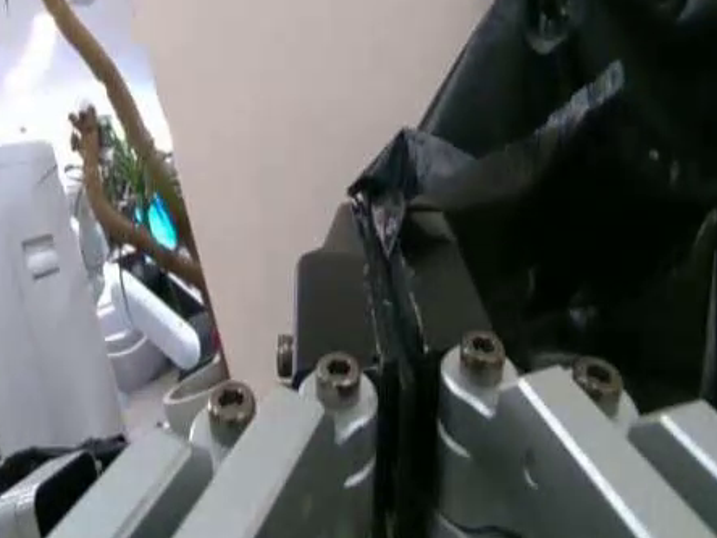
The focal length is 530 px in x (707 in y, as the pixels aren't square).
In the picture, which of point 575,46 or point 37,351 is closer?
point 575,46

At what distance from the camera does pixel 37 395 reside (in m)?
1.149

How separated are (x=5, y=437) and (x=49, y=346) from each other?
17.5 cm

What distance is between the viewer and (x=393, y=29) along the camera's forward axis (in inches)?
22.45

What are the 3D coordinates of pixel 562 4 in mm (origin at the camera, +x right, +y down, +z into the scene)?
(171, -167, 450)

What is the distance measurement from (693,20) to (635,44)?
0.038 metres

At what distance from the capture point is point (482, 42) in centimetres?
47.1

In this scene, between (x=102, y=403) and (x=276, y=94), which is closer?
(x=276, y=94)

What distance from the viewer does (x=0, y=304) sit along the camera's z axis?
43.85 inches

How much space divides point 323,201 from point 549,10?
12.15 inches

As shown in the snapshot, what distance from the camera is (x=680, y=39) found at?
0.407 m

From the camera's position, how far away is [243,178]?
28.47 inches

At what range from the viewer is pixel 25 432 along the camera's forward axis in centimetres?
111.7

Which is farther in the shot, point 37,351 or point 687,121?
point 37,351

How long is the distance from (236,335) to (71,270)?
2.376 ft

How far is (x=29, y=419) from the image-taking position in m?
1.128

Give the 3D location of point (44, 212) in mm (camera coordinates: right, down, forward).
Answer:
(-788, -104, 1233)

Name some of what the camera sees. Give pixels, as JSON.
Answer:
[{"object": "bag", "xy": [603, 207]}]
